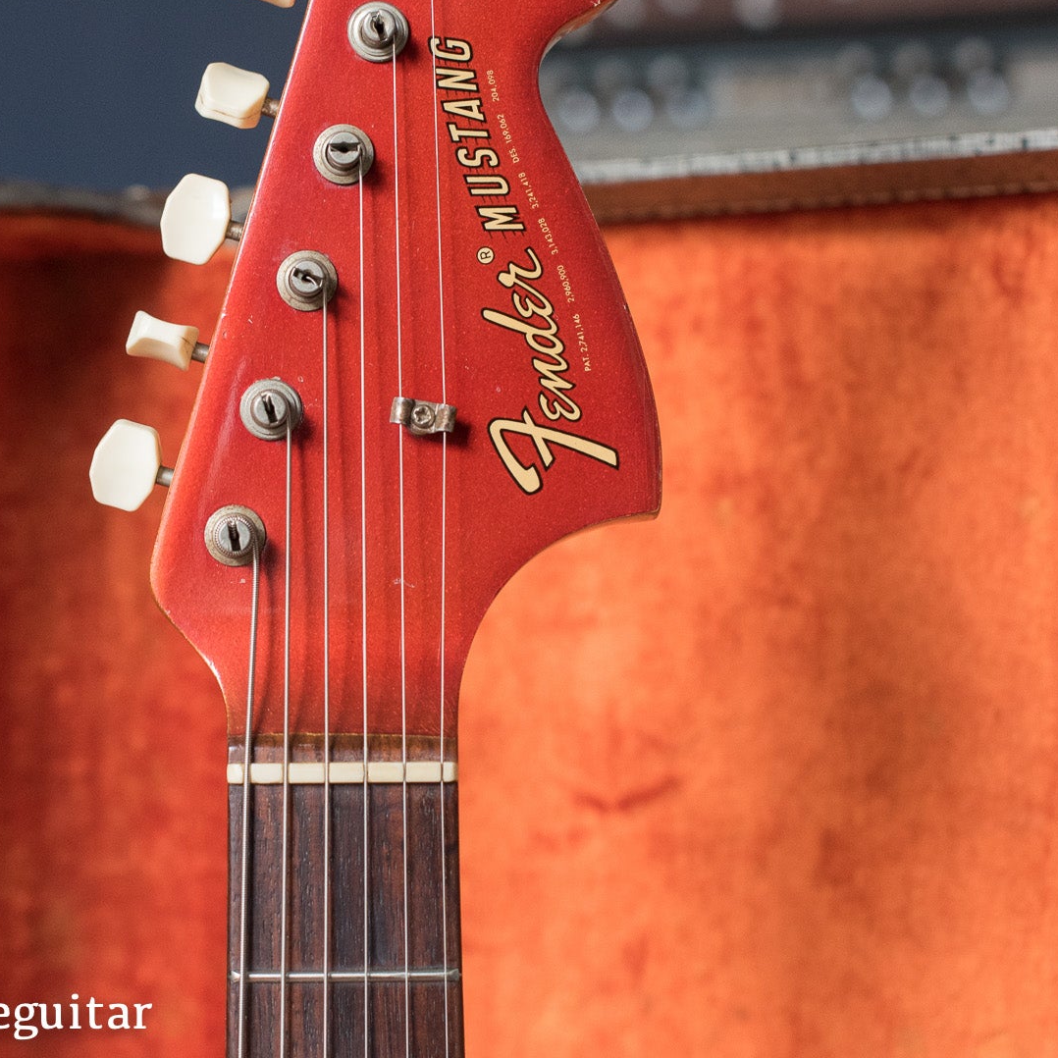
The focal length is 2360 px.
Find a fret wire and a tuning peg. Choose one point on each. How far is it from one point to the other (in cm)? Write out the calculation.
Fret wire: pixel (350, 977), depth ≈ 42.8 cm
Tuning peg: pixel (198, 219), depth ≈ 43.7 cm
Gap in the image plane ≈ 14.1 cm
Depth gap = 43.7 - 42.8 = 0.9 cm
Total distance = √(gap in the image plane² + depth gap²) = √(14.1² + 0.9²) = 14.1 cm
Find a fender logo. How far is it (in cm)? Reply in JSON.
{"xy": [549, 379], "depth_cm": 43.8}
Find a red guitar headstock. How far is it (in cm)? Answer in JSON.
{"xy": [424, 250], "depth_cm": 43.9}
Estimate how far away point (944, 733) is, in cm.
50.3
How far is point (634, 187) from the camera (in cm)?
50.7
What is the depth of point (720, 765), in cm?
52.1
